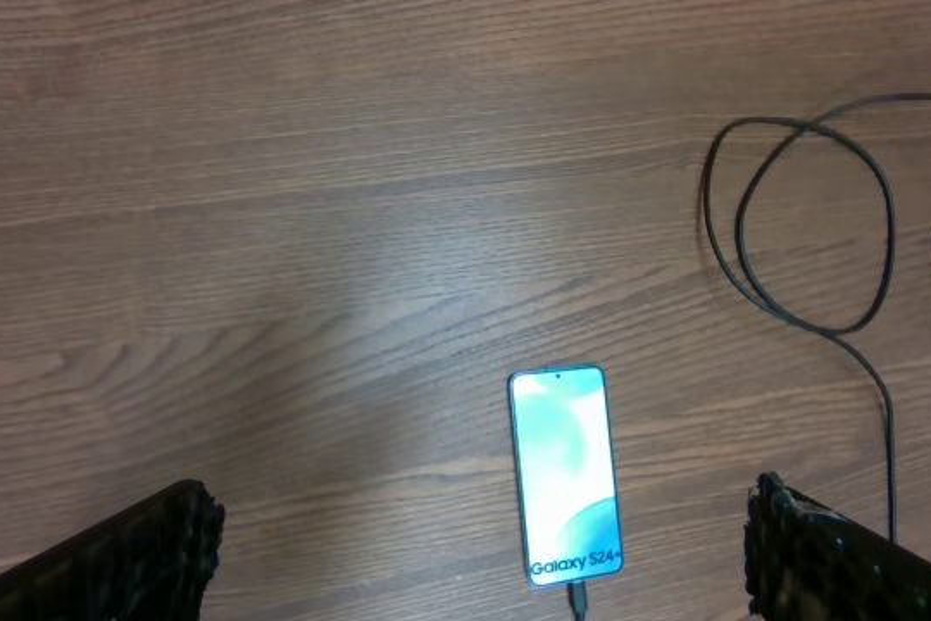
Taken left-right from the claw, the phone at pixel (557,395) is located 5.3 centimetres right.
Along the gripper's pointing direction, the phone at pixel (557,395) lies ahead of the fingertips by 28.2 centimetres.
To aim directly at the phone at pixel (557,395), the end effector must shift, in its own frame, down.
